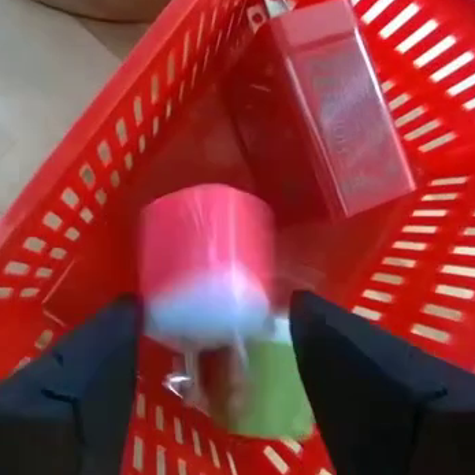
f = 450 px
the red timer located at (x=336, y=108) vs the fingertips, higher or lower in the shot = higher
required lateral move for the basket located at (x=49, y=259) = left
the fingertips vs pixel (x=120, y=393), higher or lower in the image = higher
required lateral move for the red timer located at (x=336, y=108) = right
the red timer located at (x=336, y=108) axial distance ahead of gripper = 2 centimetres
